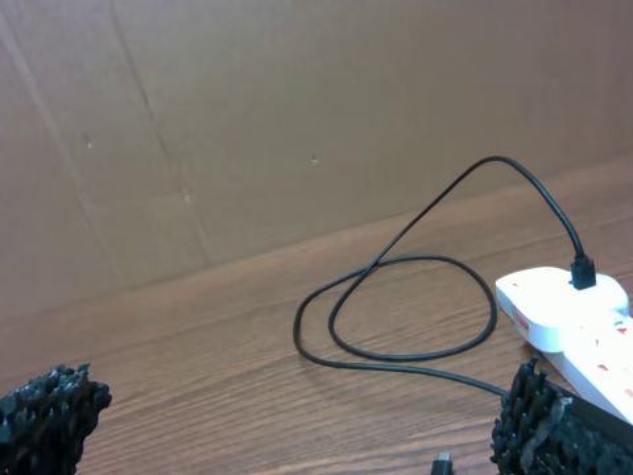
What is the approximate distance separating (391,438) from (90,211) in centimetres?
52.3

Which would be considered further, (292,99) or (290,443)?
(292,99)

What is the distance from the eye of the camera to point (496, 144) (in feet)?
2.042

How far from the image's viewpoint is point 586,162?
0.637 meters

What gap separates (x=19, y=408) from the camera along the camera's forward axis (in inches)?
2.75

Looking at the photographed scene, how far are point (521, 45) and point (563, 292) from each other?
1.317ft

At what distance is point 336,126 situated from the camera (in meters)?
0.593

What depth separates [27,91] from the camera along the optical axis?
0.543 meters

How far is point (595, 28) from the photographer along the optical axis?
1.880ft

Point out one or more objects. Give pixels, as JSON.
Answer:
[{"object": "cable", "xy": [412, 310]}]

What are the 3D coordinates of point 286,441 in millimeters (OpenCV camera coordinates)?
(-23, 155, 323)

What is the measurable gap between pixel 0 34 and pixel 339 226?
50.8 centimetres

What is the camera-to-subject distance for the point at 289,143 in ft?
1.955

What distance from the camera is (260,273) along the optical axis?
0.588 metres

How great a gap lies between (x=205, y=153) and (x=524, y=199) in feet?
1.447

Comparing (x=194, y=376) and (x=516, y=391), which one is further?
(x=194, y=376)

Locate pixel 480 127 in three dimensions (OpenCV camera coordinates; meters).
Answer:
(0.232, -0.156, 0.610)

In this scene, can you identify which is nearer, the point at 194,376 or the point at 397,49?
the point at 194,376
